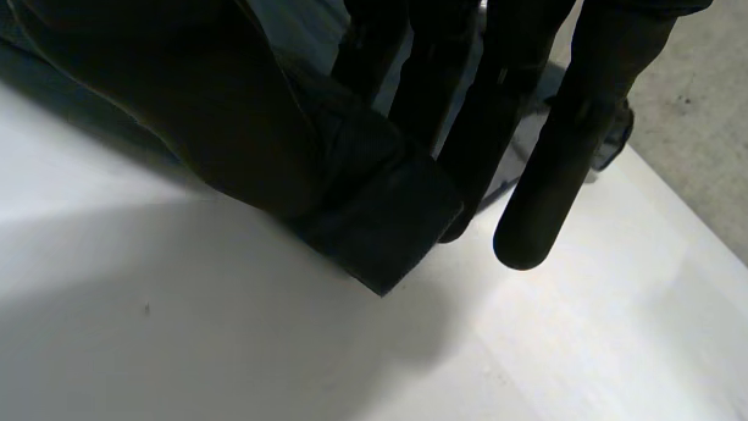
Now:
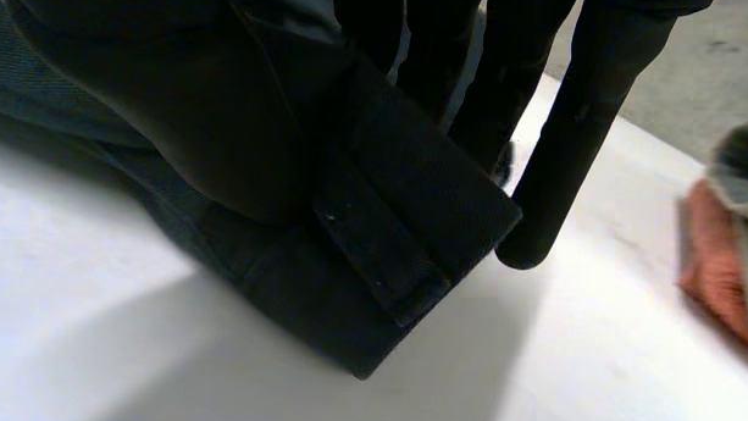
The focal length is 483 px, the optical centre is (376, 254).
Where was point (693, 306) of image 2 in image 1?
out of view
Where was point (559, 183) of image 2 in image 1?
moved
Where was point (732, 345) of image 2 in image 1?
out of view
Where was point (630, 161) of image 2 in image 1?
[742, 313]
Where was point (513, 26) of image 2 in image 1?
on the gripper
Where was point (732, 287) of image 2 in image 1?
out of view
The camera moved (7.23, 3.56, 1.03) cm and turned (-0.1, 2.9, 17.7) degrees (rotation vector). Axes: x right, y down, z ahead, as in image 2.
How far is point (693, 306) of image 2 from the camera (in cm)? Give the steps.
Match in image 1: out of view, so can't triangulate
Estimated depth: about 23.0 cm
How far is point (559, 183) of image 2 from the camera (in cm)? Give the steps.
Match in image 1: it moved, so can't triangulate
Estimated depth: about 12.1 cm
